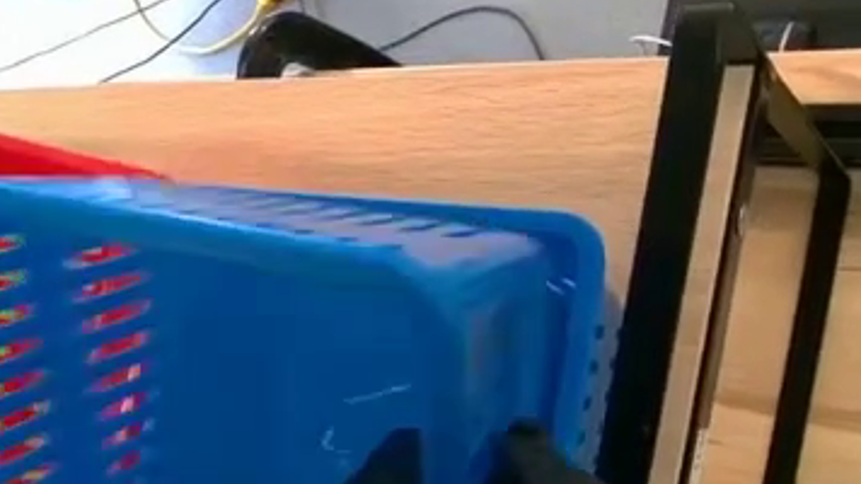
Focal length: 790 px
Judging by eye, the blue basket at pixel (160, 381) is 7.7 inches from the camera.
The off-center distance of the blue basket at pixel (160, 381) from the gripper centerline is 2.6 inches to the left.
